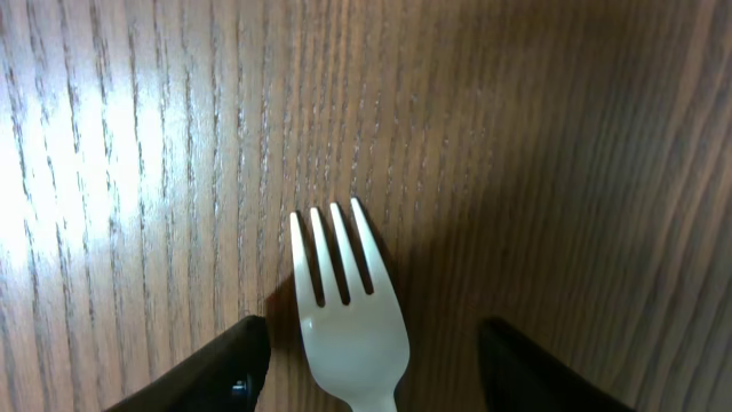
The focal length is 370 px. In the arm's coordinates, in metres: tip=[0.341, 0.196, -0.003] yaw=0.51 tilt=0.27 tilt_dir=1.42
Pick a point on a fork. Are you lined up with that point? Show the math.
Fork: pixel (355, 332)
Where the gripper would land: (361, 328)
Offset right in the picture ≈ -0.002 m
Offset up in the picture ≈ 0.000 m
Picture right, in the arm's axes = (cos(yaw), sin(yaw)) = (cos(0.51), sin(0.51)) = (0.873, 0.488)
Picture up, in the arm's axes = (-sin(yaw), cos(yaw)) = (-0.488, 0.873)
Move = offset right × picture right + offset up × picture up = -0.002 × (0.873, 0.488) + 0.000 × (-0.488, 0.873) = (-0.002, -0.001) m
Goal = tip + move = (0.341, 0.196) + (-0.002, -0.001) = (0.339, 0.195) m
Distance to move = √((-0.002)² + (-0.001)²) = 0.002 m
Lined up (within 0.02 m)? 0.002 < 0.02, so yes
